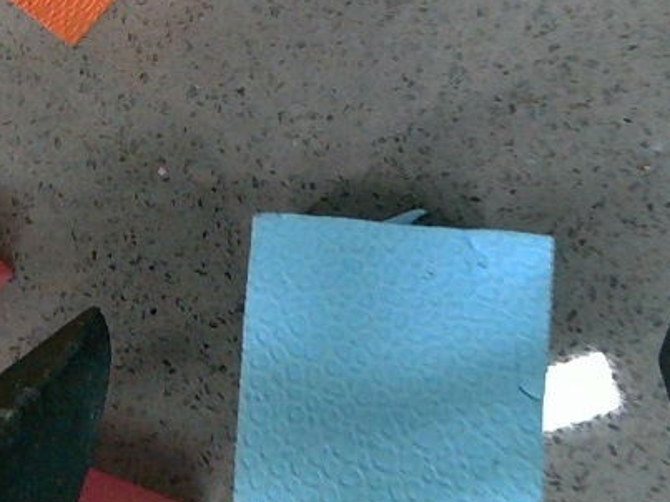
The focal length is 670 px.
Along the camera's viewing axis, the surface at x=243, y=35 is 19 centimeters out.
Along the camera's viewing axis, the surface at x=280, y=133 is 19 centimeters out.
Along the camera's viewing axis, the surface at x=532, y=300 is 13 centimeters out.
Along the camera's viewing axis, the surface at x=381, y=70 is 19 centimeters out.
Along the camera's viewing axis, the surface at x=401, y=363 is 13 centimeters out.
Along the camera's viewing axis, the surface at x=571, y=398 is 19 centimeters out.
